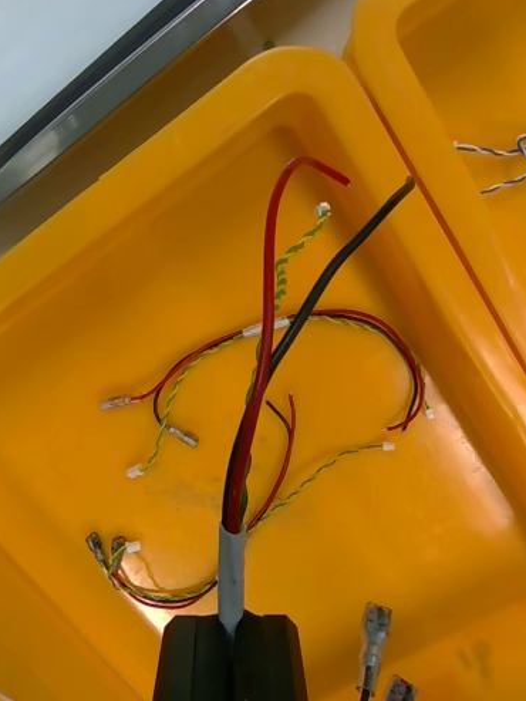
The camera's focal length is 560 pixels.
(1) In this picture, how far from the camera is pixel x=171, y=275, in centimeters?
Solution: 27.4 cm
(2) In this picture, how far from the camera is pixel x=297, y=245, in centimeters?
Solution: 26.8 cm
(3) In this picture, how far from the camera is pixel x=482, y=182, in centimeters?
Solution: 26.4 cm
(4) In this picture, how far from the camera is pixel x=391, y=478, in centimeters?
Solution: 31.1 cm
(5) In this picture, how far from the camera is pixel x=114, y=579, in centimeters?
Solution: 31.9 cm
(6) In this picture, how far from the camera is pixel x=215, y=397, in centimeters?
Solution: 29.3 cm
